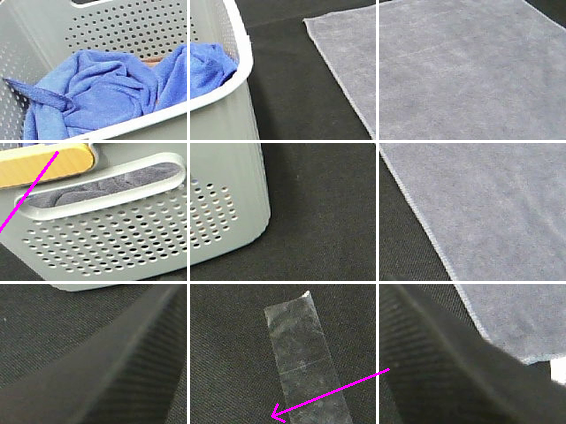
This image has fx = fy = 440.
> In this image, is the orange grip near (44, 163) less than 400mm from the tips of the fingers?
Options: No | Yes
Yes
